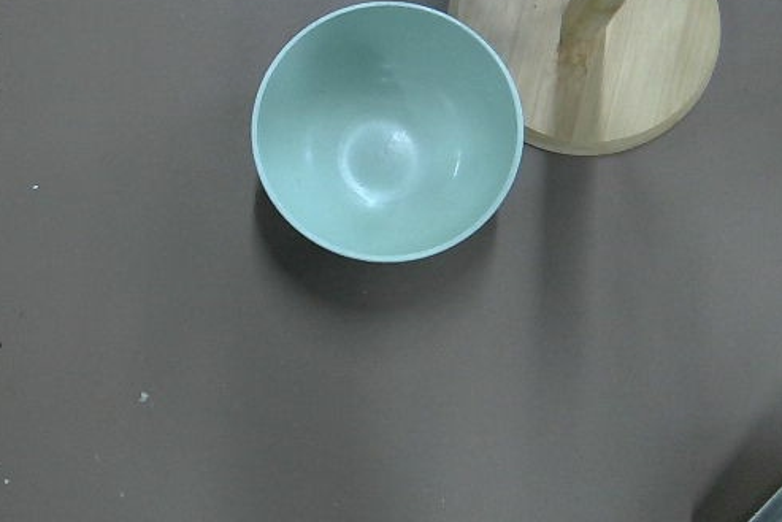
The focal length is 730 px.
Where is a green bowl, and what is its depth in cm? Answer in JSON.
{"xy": [387, 118], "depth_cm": 41.1}
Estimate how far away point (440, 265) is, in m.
0.41
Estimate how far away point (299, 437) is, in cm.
39.4
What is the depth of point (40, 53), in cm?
44.7
